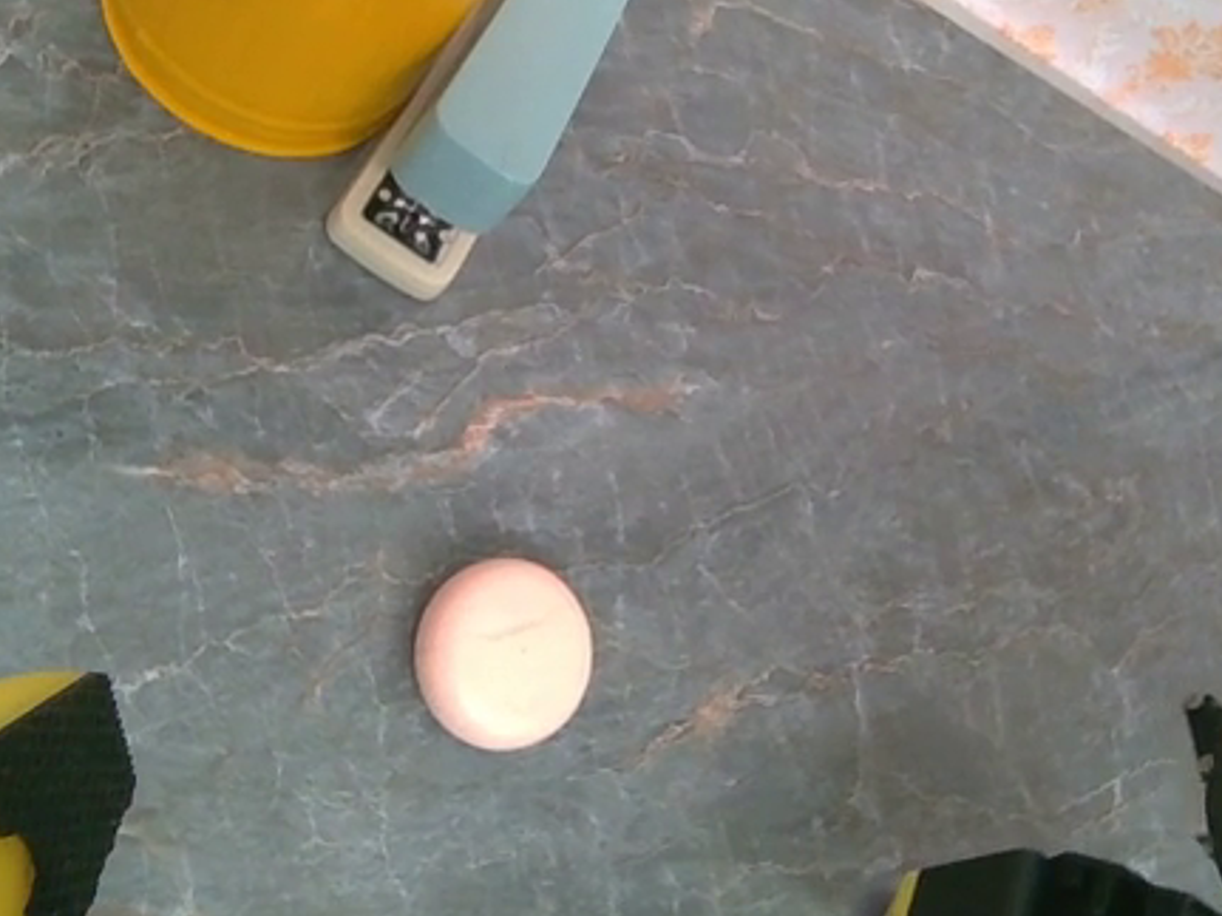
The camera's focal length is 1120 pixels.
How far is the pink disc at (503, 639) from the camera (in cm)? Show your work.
Physical span ≈ 4.8 cm
Edges: (503, 560), (503, 750)
Apparent span = 750 - 560 = 190 px
Distance = focal length × physical span / apparent span = 1120 × 4.8 / 190 = 28.3 cm
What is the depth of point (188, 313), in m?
0.29
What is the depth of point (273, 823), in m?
0.27
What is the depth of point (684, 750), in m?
0.33
